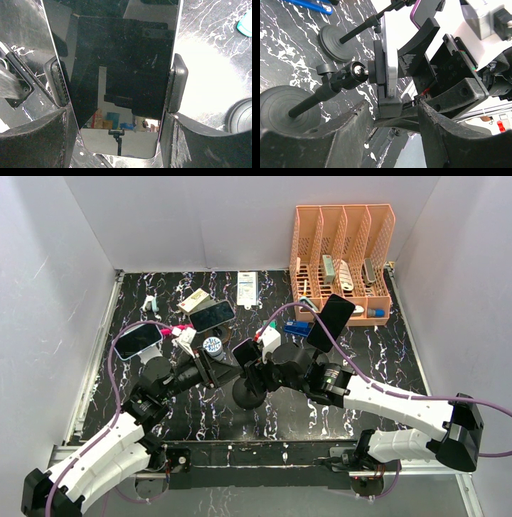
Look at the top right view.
How far left or right should I steer the arm to line up with the cradle near (x=389, y=104)? That's 0.1 inches left.
